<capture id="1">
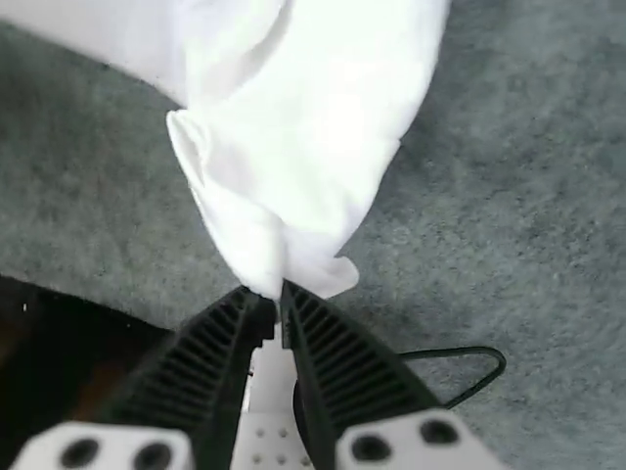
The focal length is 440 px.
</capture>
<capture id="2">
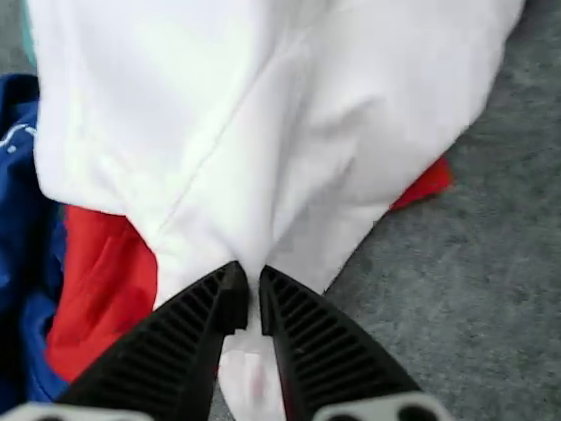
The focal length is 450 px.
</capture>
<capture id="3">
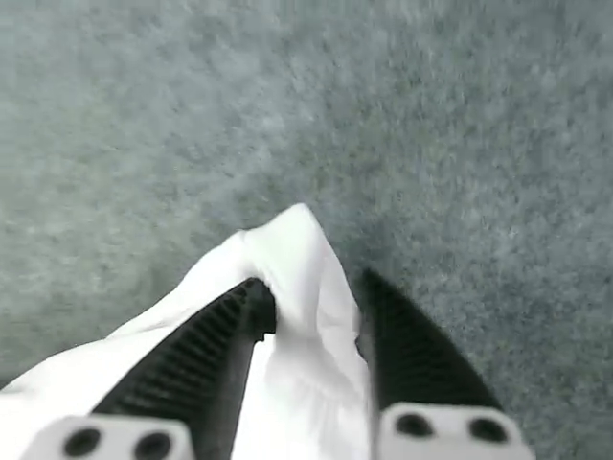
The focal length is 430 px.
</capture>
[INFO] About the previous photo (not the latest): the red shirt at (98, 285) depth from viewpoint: 158 millimetres
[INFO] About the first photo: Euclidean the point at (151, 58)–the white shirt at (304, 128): 73 millimetres
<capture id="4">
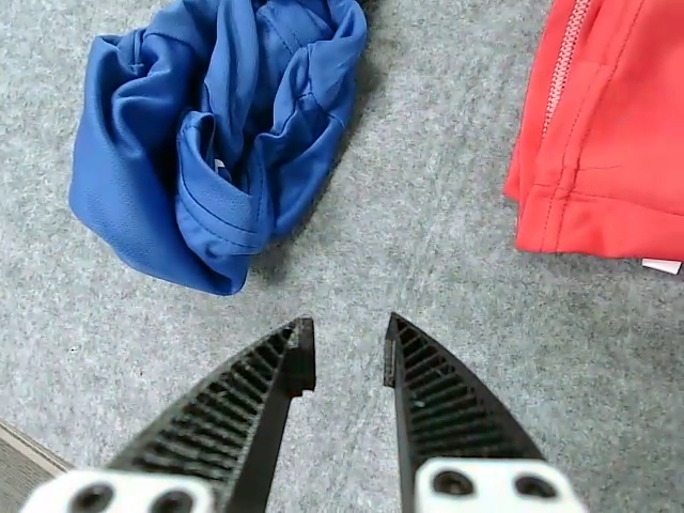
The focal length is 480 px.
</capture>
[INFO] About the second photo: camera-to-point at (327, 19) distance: 156 millimetres
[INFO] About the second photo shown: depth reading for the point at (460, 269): 241 millimetres
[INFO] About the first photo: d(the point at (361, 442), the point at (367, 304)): 157 millimetres
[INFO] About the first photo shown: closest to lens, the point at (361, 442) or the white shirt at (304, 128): The point at (361, 442)
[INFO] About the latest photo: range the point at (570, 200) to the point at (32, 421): 362 millimetres
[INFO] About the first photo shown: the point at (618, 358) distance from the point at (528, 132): 145 millimetres
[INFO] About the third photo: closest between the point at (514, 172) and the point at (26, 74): The point at (514, 172)
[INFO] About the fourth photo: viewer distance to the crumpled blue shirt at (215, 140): 235 millimetres
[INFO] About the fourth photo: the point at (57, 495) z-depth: 71 millimetres
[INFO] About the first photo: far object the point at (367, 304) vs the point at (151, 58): The point at (367, 304)
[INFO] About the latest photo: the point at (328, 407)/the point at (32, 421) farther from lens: The point at (32, 421)
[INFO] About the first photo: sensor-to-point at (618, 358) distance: 240 millimetres
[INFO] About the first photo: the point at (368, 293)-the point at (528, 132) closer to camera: The point at (528, 132)
